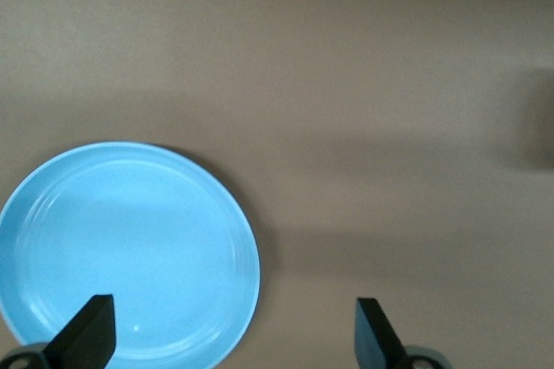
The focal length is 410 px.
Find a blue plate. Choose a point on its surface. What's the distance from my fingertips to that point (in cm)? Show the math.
Where the fingertips would meet: pixel (239, 307), depth ≈ 16.4 cm
Blue plate: pixel (126, 220), depth ≈ 31.6 cm
Forward = object depth - fingertip depth = 31.6 - 16.4 = 15.2 cm
Right of the fingertips ≈ -9.7 cm
Down from the fingertips ≈ -1.1 cm
Distance = sqrt(forward^2 + right^2 + down^2) = sqrt(15.2^2 + (-9.7)^2 + (-1.1)^2) = 18.1 cm
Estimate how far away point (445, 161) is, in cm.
31.9
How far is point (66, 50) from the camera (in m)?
0.30
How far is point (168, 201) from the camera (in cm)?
31.4
